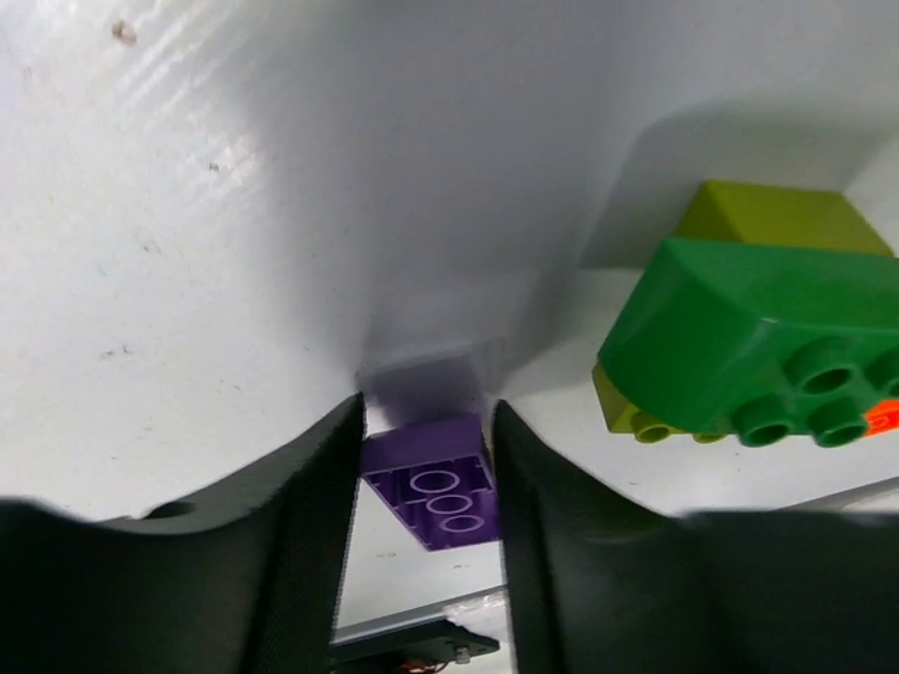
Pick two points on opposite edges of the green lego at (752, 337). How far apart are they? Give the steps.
True size ≈ 3.4 cm
Edges: (744, 442), (759, 246)
Apparent size = √((759 − 744)² + (442 − 246)²) = 197 px
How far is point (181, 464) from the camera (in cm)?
17.3
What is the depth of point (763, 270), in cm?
8.8
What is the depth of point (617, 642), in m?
0.046
